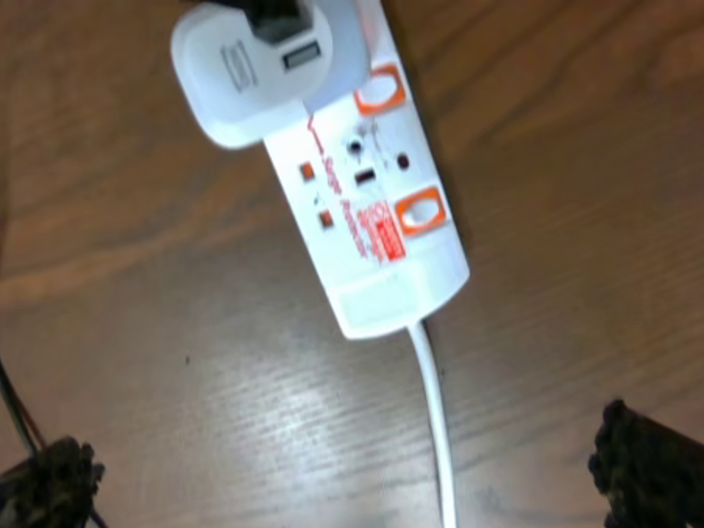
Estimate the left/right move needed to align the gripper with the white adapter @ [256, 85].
left 2.4cm
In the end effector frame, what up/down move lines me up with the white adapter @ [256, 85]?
up 5.9cm
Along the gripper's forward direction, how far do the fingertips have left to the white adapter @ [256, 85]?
11.7cm
